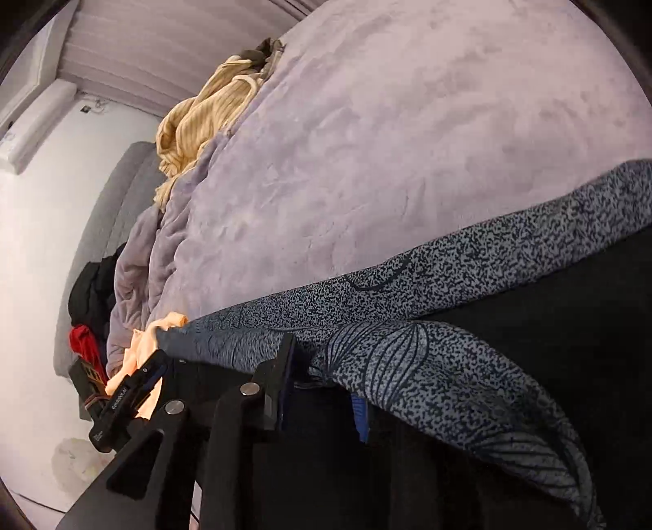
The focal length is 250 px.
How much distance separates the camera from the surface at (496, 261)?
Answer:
Around 8 cm
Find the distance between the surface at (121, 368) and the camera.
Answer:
Around 56 cm
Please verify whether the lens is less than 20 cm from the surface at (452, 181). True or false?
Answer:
True
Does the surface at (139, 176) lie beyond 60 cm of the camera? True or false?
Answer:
True
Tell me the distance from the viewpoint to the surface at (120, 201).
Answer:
Around 111 cm
